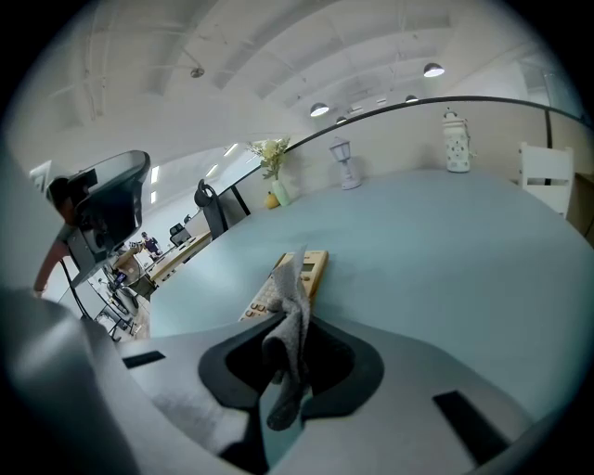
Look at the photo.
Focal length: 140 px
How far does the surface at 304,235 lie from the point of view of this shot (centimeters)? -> about 30.2 cm
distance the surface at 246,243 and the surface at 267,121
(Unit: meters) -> about 4.250 m
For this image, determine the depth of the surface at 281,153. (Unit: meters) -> about 0.537 m
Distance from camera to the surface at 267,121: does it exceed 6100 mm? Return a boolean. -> false
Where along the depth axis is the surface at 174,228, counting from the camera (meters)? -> about 2.344 m
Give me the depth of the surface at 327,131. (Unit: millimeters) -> about 489 mm
